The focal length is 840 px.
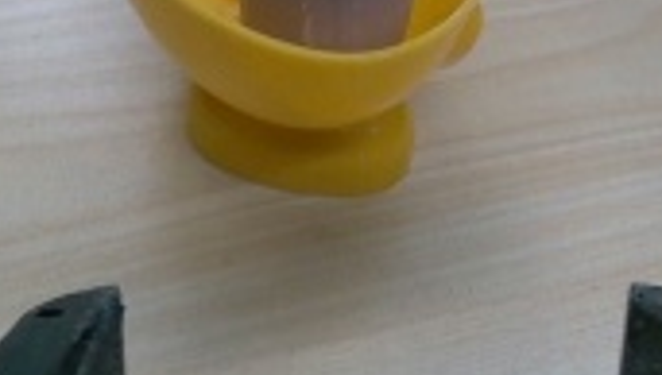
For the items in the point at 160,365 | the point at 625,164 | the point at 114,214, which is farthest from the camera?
the point at 625,164

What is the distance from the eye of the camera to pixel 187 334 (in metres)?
0.162

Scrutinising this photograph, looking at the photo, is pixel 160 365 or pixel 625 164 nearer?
pixel 160 365

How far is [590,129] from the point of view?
0.697 feet

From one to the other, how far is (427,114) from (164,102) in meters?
0.064

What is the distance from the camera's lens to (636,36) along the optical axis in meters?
0.240

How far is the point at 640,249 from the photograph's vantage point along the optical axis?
18.8 centimetres

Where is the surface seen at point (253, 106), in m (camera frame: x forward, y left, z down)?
(0.163, 0.015, -0.015)

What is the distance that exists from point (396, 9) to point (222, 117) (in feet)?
0.153

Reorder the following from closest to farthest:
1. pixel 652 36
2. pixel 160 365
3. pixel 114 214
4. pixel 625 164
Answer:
1. pixel 160 365
2. pixel 114 214
3. pixel 625 164
4. pixel 652 36

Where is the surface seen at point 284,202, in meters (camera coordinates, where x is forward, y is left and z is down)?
(0.187, 0.010, 0.004)

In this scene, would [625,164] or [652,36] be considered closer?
[625,164]

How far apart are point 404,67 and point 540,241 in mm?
60

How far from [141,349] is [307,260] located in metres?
0.040

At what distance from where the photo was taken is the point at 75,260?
170mm

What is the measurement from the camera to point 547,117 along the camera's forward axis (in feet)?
0.701

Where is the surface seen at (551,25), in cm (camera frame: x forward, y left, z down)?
(23.8, -6.0, -4.4)

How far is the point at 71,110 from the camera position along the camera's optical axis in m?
0.198

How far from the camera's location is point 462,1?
15.3cm

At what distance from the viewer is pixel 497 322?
0.562ft

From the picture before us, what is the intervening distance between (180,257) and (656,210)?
0.358 feet

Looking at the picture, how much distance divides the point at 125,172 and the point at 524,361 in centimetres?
9.5
